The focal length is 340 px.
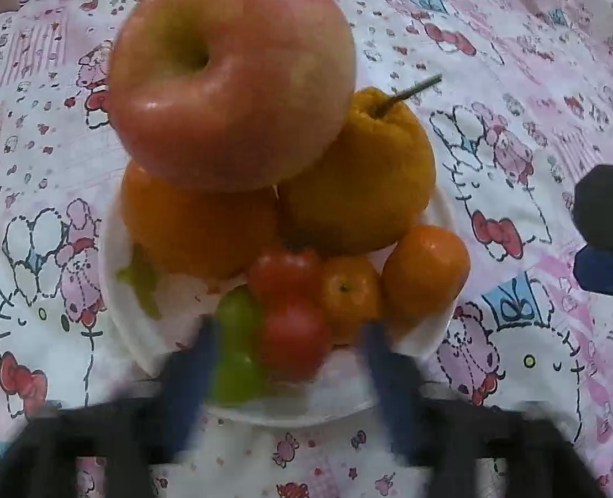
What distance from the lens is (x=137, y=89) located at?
8.1cm

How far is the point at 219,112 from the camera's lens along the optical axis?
77 mm

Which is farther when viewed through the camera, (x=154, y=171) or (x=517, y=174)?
(x=517, y=174)

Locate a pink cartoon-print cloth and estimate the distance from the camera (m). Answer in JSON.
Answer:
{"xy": [535, 78], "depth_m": 0.281}

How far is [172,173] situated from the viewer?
3.69 inches

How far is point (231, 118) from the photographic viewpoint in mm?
78

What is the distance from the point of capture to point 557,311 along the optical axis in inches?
7.53

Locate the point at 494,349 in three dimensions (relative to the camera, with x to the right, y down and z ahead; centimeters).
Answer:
(11.7, 6.3, 18.2)

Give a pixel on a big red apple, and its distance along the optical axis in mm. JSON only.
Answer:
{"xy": [231, 72], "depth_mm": 74}

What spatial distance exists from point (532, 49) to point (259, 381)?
0.471m

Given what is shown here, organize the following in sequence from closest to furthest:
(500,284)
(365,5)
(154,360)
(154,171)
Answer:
1. (154,171)
2. (154,360)
3. (500,284)
4. (365,5)

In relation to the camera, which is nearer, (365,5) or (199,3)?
(199,3)

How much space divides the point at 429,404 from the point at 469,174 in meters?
0.209

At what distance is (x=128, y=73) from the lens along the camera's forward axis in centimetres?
8.0

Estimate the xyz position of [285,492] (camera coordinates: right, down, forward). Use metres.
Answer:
(-0.009, 0.122, 0.139)

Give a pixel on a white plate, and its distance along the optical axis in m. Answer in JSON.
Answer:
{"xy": [342, 404], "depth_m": 0.140}

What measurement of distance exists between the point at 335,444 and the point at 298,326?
8.8 centimetres

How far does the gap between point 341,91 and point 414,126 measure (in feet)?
0.174

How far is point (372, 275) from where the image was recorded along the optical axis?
0.159 metres

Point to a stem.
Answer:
(408, 93)

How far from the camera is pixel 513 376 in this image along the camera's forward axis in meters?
0.176
